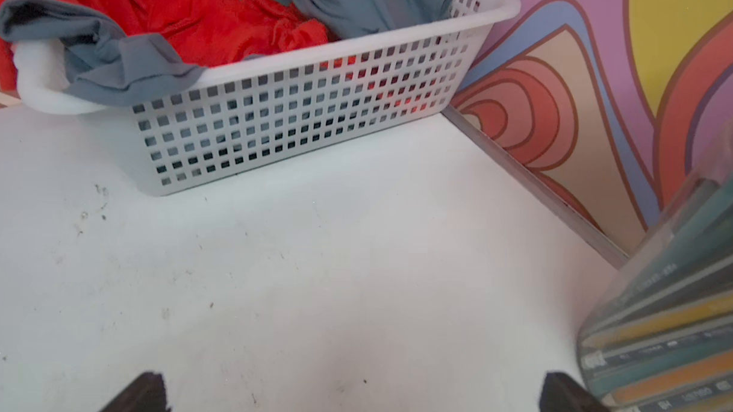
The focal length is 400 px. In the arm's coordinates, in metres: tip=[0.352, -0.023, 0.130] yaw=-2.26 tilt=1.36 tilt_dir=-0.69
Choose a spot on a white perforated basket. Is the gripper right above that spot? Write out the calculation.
White perforated basket: at (292, 124)
Where the gripper would land: below the picture
Gap right in the picture ≈ -0.040 m
Gap up in the picture ≈ 0.211 m
Picture right, in the arm's axes = (cos(yaw), sin(yaw)) = (cos(-2.26), sin(-2.26)) = (-0.636, -0.772)
Picture up, in the arm's axes = (-sin(yaw), cos(yaw)) = (0.772, -0.636)
Move = gap right × picture right + gap up × picture up = -0.040 × (-0.636, -0.772) + 0.211 × (0.772, -0.636) = (0.188, -0.103) m
New position = tip + move = (0.352, -0.023) + (0.188, -0.103) = (0.540, -0.126) m
Length of the move = √(0.188² + (-0.103)²) = 0.214 m
Lined up (within 0.02 m)? 0.214 ≥ 0.02, so no
